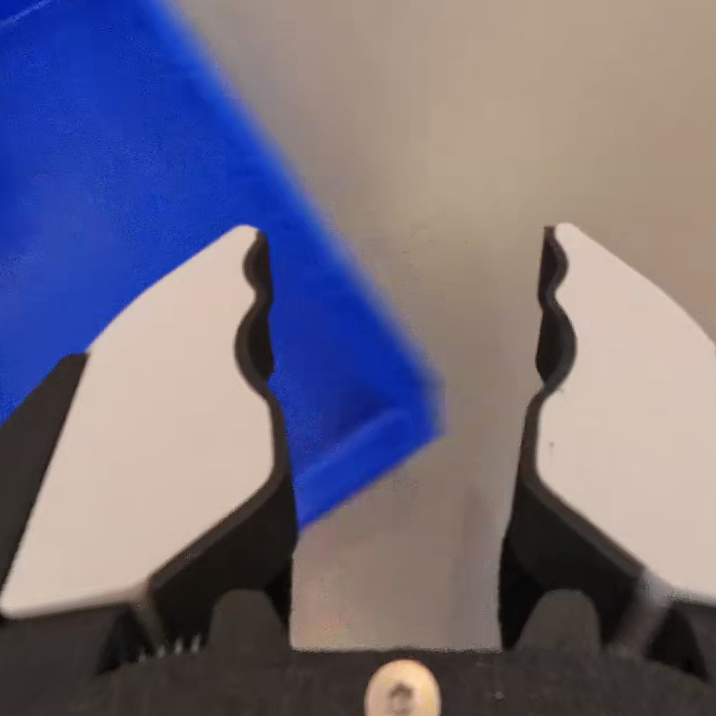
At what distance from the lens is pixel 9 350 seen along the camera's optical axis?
0.28 m

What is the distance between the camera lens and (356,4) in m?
0.29

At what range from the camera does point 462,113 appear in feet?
0.90

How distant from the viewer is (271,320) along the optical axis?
0.891 ft

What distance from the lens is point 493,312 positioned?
0.26m

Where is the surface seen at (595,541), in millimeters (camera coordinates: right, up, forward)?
(26, -19, 66)

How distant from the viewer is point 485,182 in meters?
0.27

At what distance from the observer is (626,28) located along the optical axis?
0.27 meters

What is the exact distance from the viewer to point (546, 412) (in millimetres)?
80

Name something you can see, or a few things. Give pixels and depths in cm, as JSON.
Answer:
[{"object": "blue plastic bin", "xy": [60, 145], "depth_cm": 29.0}]
